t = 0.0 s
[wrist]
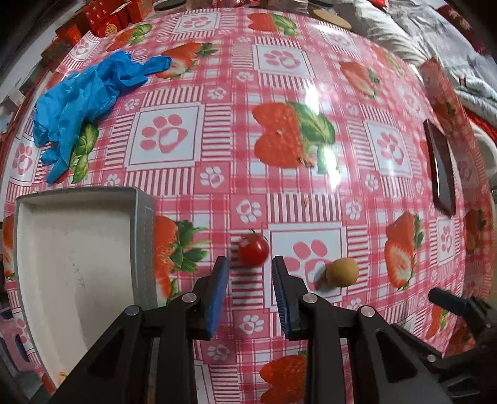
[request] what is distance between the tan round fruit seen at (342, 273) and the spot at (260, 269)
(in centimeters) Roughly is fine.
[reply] 7
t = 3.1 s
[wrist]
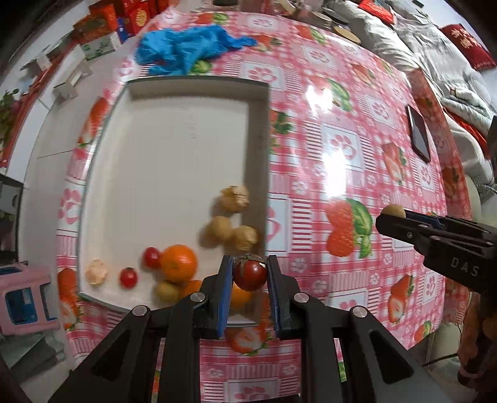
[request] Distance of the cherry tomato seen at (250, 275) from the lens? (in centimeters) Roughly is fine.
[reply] 11
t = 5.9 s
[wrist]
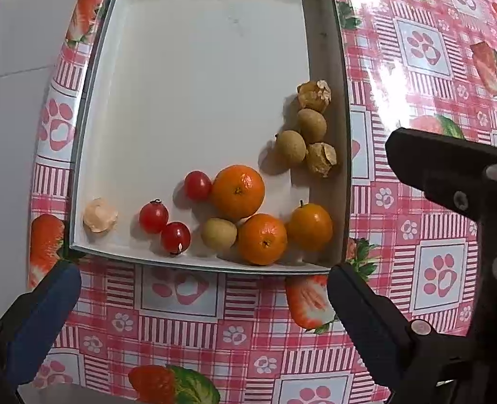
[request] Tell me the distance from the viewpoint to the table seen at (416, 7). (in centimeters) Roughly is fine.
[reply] 27
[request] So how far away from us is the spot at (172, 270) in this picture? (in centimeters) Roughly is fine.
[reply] 24
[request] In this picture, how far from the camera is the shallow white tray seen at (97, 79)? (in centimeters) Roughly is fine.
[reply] 21
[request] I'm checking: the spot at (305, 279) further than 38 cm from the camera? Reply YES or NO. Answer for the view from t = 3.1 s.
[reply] NO
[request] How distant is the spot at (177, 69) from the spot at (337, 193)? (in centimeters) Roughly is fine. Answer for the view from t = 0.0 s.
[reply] 23
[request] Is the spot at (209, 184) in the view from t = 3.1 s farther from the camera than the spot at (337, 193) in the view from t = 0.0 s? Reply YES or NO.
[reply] YES
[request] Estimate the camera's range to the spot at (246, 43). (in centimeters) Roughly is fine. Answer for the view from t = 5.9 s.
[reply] 25
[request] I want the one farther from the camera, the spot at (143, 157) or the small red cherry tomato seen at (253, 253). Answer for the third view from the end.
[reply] spot at (143, 157)
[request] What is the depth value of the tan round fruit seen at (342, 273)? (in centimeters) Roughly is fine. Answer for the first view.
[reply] 13
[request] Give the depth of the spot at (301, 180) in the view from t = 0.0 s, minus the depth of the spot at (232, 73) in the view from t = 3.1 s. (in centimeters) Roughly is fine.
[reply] -9
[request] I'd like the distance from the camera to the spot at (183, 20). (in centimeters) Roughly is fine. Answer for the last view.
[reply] 24
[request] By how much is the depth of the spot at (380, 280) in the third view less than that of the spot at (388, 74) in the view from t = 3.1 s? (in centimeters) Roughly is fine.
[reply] 10
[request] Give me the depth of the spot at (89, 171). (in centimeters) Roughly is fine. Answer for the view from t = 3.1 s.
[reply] 16
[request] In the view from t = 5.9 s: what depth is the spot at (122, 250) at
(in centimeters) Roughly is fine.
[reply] 23
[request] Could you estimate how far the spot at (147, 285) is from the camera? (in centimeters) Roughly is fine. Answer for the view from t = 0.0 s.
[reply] 12
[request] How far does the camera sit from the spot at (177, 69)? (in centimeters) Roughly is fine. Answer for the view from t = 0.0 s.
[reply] 17
